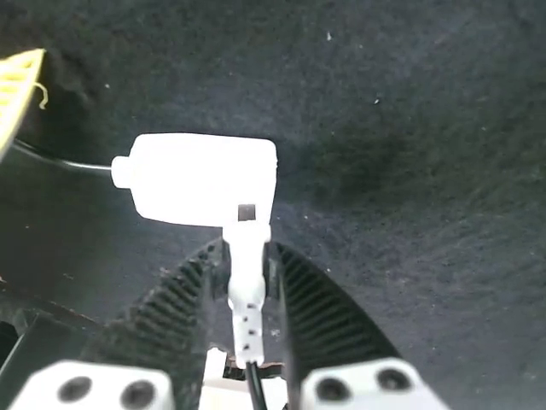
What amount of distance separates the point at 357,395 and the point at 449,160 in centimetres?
9.2

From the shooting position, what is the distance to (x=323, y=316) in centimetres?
9.6

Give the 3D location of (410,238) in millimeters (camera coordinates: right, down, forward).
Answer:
(60, 16, 163)

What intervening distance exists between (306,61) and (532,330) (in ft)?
0.621

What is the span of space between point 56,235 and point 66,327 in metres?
0.087

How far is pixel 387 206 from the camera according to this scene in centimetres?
15.2

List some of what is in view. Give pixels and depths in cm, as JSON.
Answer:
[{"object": "slim white plug", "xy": [246, 283], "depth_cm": 12.3}, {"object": "white outlet socket", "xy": [200, 181], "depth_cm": 13.2}]

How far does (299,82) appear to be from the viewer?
0.394ft

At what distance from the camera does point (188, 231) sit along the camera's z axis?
0.175 m

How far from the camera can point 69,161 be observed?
154mm

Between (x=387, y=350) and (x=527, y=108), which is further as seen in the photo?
(x=527, y=108)

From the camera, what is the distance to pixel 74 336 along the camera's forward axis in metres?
0.246

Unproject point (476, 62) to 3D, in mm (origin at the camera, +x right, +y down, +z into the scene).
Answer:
(59, -39, 111)

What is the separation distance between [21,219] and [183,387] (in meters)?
0.146

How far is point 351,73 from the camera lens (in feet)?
0.381

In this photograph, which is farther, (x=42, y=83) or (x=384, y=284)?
(x=384, y=284)

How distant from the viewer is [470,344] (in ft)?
0.713
